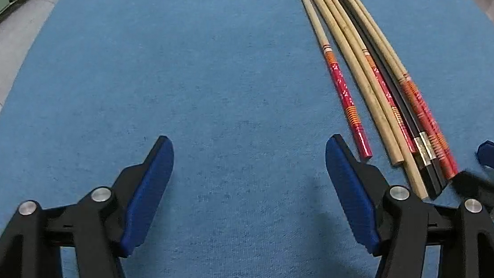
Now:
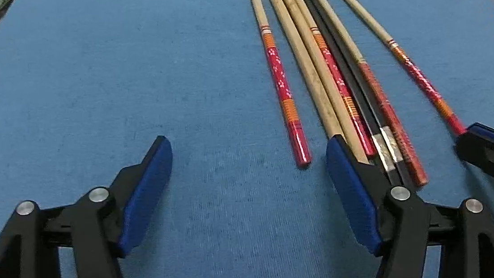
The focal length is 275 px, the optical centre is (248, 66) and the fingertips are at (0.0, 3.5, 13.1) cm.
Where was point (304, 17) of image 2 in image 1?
[356, 39]
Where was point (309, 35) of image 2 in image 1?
[362, 55]
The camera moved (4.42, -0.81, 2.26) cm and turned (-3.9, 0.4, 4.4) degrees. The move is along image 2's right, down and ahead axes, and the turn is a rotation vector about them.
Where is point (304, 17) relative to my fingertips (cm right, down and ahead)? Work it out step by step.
In image 1: (356, 39)
Lens distortion: too large to triangulate
Estimated depth ≈ 18.6 cm
Right of the camera = (x - centre x) × depth / focal length = (304 - 248) × 18.6 / 275 = 3.8 cm
Down from the camera = (y - centre y) × depth / focal length = (17 - 66) × 18.6 / 275 = -3.3 cm
Offset = (right, down, depth) - fingertips = (3.8, -3.3, 18.6) - (0.0, 3.5, 13.1) = (3.8, -6.8, 5.5) cm
Would the fingertips close on that exact spot? no
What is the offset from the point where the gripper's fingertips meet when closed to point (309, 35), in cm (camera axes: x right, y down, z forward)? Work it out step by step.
In image 1: (362, 55)
Lens distortion: too large to triangulate
Estimated depth ≈ 17.4 cm
Right of the camera = (x - centre x) × depth / focal length = (309 - 248) × 17.4 / 275 = 3.9 cm
Down from the camera = (y - centre y) × depth / focal length = (35 - 66) × 17.4 / 275 = -2.0 cm
Offset = (right, down, depth) - fingertips = (3.9, -2.0, 17.4) - (0.0, 3.5, 13.1) = (3.9, -5.5, 4.3) cm
Would the fingertips close on that exact spot? no
